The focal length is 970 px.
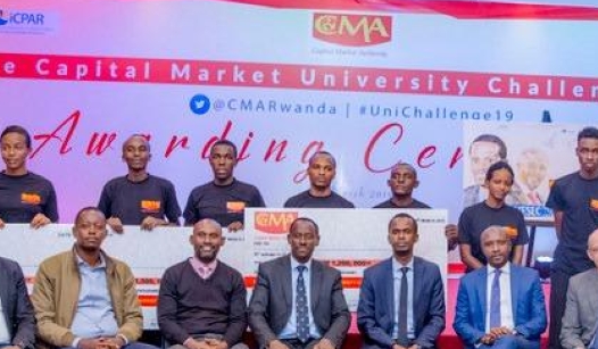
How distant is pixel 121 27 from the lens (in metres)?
8.82

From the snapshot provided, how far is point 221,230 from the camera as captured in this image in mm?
5717

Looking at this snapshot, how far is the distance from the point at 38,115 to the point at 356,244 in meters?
3.85

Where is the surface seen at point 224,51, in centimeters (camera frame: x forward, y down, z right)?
(875, -110, -65)

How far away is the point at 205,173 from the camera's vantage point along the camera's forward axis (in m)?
8.75

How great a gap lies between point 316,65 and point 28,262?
11.8ft

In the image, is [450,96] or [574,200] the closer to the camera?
[574,200]

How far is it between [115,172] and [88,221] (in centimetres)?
342

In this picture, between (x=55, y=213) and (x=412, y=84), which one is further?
(x=412, y=84)

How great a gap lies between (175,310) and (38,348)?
755 mm

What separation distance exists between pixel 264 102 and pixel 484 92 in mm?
1995

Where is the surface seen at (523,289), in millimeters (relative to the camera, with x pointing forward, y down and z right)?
(5601, 676, 1320)

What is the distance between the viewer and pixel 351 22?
8735mm

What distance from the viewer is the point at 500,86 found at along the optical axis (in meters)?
8.72

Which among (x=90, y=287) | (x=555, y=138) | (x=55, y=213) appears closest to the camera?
(x=90, y=287)

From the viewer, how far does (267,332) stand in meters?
5.59

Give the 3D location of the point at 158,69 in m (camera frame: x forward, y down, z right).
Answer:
(8.77, -0.93, -1.23)

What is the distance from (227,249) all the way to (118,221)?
689 millimetres

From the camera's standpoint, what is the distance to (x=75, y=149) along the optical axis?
875cm

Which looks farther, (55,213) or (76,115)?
(76,115)

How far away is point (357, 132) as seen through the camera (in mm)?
8693

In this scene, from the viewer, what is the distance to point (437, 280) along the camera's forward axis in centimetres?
574

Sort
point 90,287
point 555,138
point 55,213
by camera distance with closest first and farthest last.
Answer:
1. point 90,287
2. point 55,213
3. point 555,138
